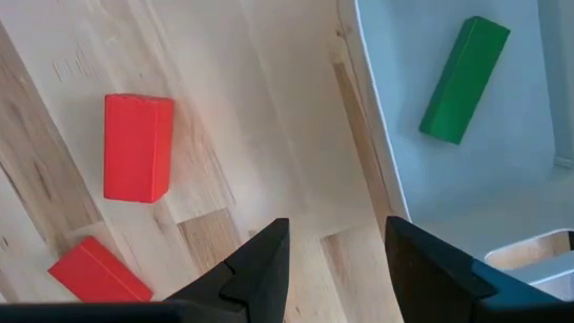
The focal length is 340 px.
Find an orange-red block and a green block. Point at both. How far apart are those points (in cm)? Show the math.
Orange-red block: at (138, 114), depth ≈ 18.8 cm
Green block: at (484, 35), depth ≈ 20.7 cm
Gap in the image plane ≈ 20.8 cm
Depth gap = 20.7 − 18.8 = 1.9 cm
Distance = √(gap in the image plane² + depth gap²) = √(20.8² + 1.9²) = 20.9 cm
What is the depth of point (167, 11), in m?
0.204
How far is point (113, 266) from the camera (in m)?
0.229
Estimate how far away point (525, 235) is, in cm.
20.8
